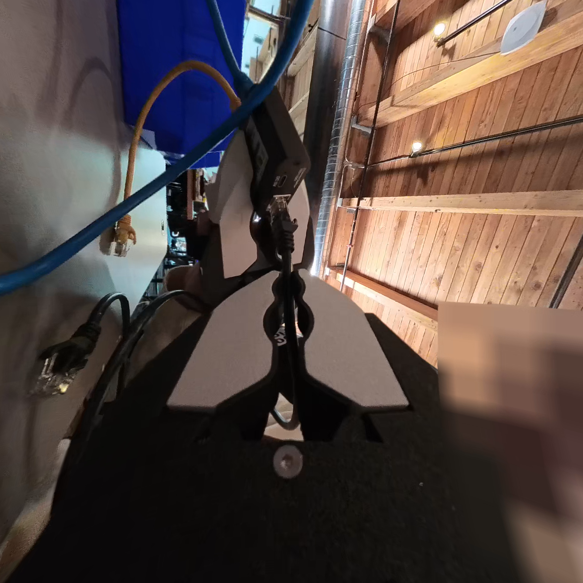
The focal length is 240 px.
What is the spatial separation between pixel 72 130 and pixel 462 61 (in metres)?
3.470

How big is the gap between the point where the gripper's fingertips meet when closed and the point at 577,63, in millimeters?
3326

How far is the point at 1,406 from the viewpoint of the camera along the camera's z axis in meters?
0.087

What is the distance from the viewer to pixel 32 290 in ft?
0.340

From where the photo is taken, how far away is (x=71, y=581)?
0.036m

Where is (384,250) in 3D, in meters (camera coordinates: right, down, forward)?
(1.444, -0.641, 3.783)

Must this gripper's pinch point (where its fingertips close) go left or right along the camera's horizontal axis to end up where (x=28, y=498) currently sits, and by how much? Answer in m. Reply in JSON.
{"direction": "left", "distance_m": 0.109}

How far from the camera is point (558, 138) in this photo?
200.5cm

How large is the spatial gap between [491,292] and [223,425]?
10.157 ft

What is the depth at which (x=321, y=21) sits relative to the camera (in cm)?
364.6

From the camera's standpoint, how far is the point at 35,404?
106 mm

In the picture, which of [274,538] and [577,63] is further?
[577,63]

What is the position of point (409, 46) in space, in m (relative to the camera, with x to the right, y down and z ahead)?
(1.637, -3.389, 3.385)

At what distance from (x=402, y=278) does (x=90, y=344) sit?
3.739 metres

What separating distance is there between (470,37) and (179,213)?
358.9cm

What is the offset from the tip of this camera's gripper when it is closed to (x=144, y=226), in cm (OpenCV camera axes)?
(-19.4, -7.6, 18.2)

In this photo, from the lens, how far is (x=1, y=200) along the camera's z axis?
3.40 inches

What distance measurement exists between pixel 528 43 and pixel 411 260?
81.96 inches

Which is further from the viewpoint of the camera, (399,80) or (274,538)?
(399,80)

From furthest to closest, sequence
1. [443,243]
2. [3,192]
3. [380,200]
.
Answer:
[380,200], [443,243], [3,192]

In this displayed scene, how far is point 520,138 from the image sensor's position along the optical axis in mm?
2232

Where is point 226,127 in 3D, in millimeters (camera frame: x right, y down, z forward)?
(-37, -93, 139)

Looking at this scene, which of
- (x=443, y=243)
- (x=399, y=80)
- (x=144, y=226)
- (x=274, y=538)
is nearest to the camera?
(x=274, y=538)

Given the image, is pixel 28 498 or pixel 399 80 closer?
pixel 28 498

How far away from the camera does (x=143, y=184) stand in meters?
0.313

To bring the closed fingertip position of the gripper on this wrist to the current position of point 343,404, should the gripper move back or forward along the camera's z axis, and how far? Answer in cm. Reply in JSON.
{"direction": "back", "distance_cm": 7.9}

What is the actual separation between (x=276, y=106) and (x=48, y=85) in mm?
106
